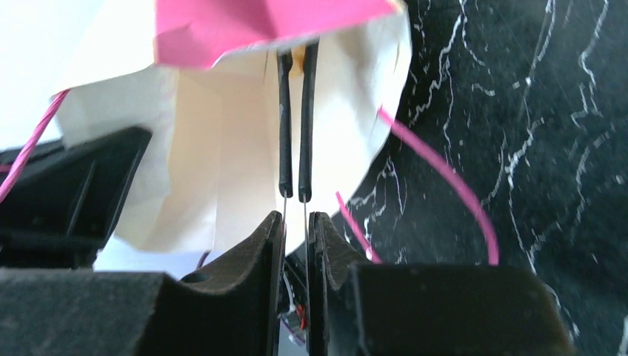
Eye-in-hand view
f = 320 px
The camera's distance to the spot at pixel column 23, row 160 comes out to seven inches.
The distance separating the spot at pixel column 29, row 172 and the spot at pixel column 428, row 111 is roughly nine inches.
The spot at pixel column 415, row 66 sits eight inches from the camera.
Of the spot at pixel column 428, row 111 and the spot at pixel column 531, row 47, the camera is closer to the spot at pixel column 531, row 47.
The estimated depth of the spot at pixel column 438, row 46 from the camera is seven inches.
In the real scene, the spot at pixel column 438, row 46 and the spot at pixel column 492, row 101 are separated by two inches, point to point.
